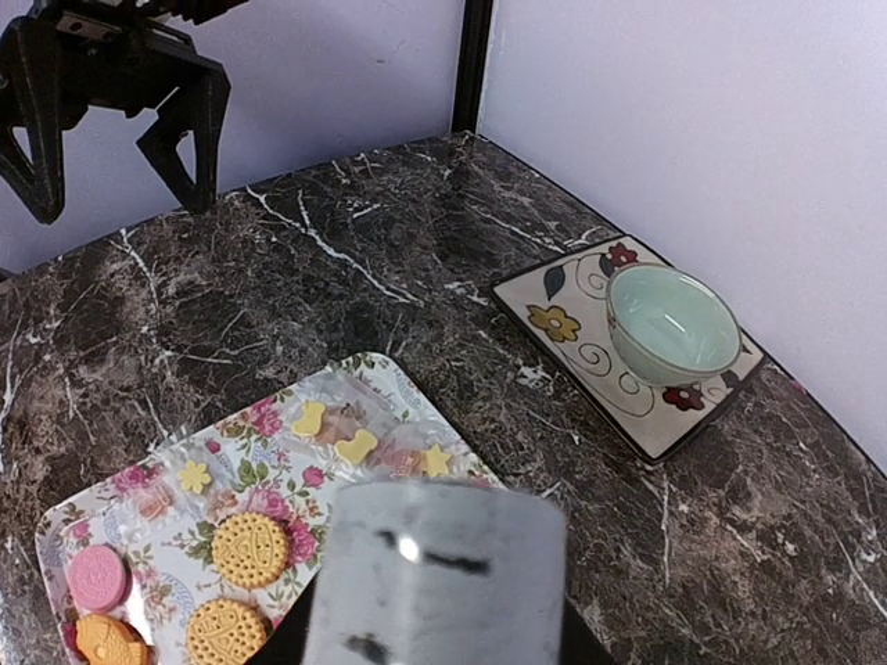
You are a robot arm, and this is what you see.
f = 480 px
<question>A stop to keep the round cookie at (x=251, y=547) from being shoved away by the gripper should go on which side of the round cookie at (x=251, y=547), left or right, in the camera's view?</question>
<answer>Left</answer>
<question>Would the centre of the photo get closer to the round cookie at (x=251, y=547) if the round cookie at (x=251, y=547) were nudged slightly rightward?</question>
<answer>Yes</answer>
